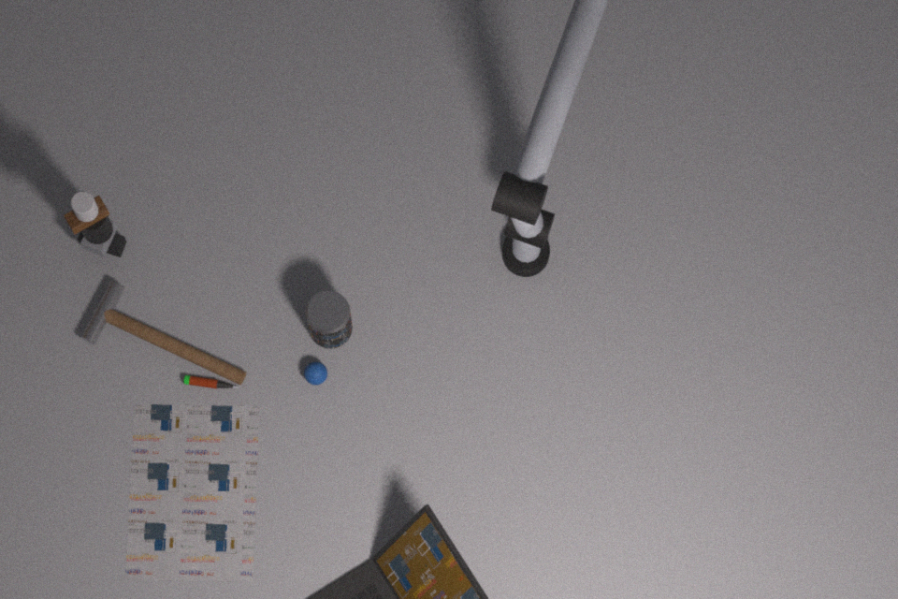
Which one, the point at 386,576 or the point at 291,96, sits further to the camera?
the point at 291,96

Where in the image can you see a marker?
(207, 383)

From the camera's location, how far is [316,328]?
3.727 metres

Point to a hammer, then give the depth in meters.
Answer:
(152, 336), 3.808 meters

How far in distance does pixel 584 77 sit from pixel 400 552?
91.4 cm

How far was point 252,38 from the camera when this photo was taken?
156.75 inches

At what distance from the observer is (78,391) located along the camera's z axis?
12.494ft

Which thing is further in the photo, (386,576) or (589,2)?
(386,576)

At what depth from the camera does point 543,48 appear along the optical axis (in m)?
3.979

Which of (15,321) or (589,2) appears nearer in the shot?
(589,2)

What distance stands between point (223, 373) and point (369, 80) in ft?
1.923

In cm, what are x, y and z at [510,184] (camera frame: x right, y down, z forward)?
(8.9, -16.7, 329.3)

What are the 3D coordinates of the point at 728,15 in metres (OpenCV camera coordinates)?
(0.494, -0.502, 3.997)

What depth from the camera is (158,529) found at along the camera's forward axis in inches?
147.46

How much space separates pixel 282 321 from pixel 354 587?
1.552 feet

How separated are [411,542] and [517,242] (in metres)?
0.531

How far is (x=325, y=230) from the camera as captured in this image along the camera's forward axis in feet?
12.751

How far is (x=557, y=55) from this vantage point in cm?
338.8

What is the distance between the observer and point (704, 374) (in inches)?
150.42
